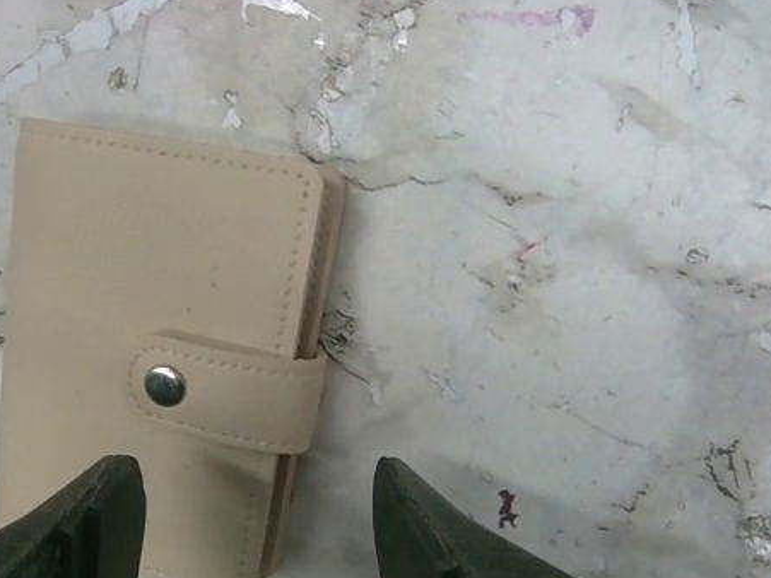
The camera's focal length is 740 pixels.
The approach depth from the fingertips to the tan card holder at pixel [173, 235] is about 2 inches.
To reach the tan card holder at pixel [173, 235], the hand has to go left.
